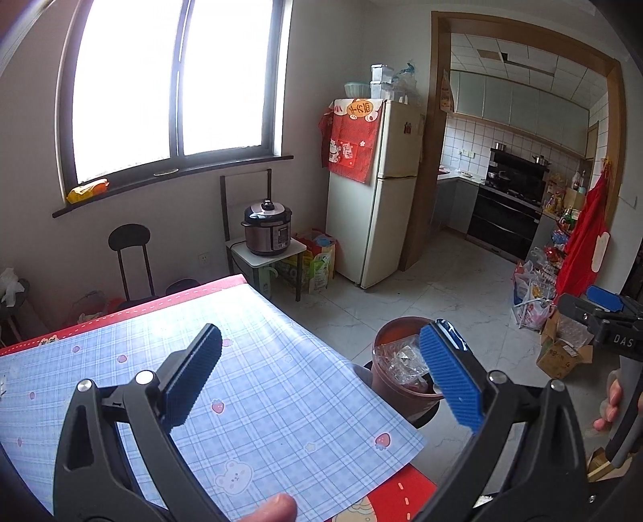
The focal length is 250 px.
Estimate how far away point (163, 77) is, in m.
0.896
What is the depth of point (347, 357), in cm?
132.6
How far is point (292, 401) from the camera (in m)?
0.387
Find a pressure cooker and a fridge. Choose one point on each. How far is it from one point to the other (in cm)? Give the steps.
Pressure cooker: at (266, 220), depth ≈ 127.3 cm
Fridge: at (367, 216), depth ≈ 162.5 cm
Difference across the image ≈ 59.8 cm
Depth difference = 162.5 - 127.3 = 35.2 cm
Straight-line distance = √(difference across the image² + depth difference²) = √(59.8² + 35.2²) = 69.4 cm
